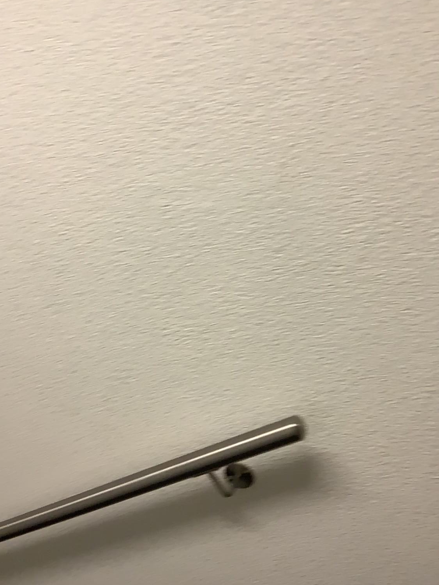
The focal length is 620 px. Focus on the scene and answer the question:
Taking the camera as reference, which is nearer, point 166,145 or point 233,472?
point 166,145

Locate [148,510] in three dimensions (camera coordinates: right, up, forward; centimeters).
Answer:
(-15, -45, 129)

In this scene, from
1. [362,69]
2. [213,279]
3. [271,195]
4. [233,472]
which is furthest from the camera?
[233,472]

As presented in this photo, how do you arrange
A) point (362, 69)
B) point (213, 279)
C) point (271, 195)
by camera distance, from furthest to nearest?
point (213, 279), point (271, 195), point (362, 69)

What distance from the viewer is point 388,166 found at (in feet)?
2.89

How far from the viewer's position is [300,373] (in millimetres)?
1059

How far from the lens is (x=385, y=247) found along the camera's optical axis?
0.93 metres

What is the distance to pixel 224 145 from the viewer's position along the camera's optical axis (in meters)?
0.95

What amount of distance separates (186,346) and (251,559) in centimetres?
48

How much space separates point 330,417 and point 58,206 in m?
0.60

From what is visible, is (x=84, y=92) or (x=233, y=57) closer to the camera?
(x=233, y=57)

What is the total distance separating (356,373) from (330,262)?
0.20 m

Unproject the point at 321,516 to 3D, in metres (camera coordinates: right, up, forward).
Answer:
(0.19, -0.41, 1.15)

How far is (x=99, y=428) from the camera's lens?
1.24 metres

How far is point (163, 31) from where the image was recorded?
908mm

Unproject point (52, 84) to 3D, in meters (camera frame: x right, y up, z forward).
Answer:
(-0.27, 0.34, 1.01)

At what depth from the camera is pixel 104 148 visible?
1.02m

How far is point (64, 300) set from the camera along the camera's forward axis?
1.16 m

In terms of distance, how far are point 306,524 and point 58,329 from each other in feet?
1.95

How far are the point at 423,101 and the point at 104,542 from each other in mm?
1104

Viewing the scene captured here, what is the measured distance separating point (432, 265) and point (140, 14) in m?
0.57

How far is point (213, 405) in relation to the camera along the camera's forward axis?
1157 millimetres

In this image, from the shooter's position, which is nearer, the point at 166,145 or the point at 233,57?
the point at 233,57
